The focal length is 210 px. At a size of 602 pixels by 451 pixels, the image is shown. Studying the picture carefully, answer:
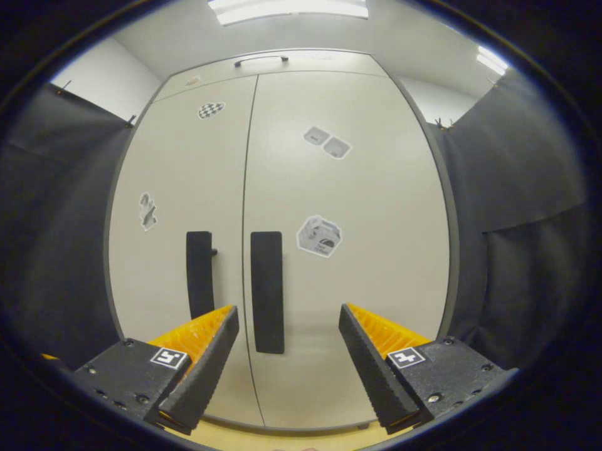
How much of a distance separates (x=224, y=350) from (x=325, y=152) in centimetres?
24.5

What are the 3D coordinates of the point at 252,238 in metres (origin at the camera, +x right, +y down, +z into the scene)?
(-0.045, 0.014, 0.182)

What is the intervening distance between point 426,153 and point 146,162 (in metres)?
0.42

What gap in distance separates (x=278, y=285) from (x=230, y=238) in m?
0.09

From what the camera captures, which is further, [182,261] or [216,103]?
[216,103]

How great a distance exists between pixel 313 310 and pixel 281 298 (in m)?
0.05

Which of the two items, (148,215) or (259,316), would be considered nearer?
(259,316)

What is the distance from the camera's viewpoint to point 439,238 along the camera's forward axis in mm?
205

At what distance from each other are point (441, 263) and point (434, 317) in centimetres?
8.1

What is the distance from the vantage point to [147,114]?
26.1cm

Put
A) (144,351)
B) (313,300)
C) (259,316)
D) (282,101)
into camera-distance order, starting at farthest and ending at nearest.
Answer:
1. (282,101)
2. (313,300)
3. (259,316)
4. (144,351)

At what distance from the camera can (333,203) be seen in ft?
0.72

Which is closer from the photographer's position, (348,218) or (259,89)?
(348,218)

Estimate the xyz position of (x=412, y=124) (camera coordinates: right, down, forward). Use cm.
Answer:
(17.0, -17.1, 23.3)

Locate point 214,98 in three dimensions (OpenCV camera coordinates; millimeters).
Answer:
(-145, -255, 261)

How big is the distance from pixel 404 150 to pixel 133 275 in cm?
43.4

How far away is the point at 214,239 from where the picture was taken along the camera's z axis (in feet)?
0.72

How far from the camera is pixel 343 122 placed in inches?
9.34

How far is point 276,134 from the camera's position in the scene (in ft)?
0.78

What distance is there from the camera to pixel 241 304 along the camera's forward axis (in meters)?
0.21

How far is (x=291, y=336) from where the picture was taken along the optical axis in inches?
7.84

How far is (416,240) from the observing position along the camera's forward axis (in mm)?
207

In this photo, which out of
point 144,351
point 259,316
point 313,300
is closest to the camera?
point 144,351
